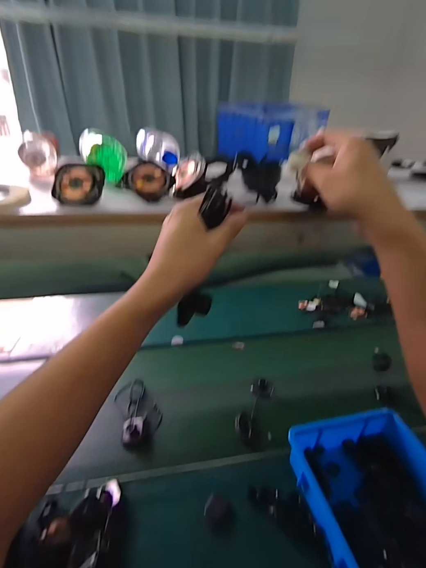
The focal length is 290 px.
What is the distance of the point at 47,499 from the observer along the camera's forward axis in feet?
1.81

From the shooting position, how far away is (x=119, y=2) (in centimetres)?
199.6

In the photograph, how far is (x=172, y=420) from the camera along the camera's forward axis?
0.74 metres

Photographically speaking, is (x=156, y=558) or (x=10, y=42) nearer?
(x=156, y=558)

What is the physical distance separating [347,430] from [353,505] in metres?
0.14

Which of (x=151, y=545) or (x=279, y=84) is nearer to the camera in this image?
(x=151, y=545)

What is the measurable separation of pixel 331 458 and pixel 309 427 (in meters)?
0.08

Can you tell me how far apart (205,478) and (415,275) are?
23.15 inches

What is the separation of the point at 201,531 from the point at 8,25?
2.83 m

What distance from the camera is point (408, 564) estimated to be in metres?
0.48

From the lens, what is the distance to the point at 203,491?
58.7cm

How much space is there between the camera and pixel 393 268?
26.1 cm

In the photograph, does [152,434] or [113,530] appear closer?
[113,530]

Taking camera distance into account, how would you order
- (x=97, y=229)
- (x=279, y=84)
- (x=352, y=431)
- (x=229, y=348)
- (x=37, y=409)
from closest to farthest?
(x=37, y=409), (x=352, y=431), (x=229, y=348), (x=97, y=229), (x=279, y=84)

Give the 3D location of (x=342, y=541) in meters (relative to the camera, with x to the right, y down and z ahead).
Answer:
(0.211, 0.419, 0.465)

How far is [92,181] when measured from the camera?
349 mm

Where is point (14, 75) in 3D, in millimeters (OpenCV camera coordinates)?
(-1414, -1484, 2034)

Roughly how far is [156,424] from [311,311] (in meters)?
0.75

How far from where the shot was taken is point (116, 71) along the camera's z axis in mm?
2194

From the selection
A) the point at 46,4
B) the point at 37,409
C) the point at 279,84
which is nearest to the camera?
the point at 37,409

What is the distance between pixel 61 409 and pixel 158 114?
2669mm

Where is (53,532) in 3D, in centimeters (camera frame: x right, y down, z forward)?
(-28.2, 43.8, 50.3)

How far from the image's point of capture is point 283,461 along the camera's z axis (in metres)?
0.64
